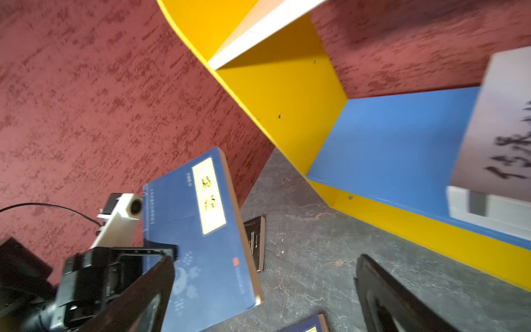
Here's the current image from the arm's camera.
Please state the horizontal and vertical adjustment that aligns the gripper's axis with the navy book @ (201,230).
left by 7.3 cm, then down by 7.6 cm
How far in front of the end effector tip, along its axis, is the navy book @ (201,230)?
9.9 cm
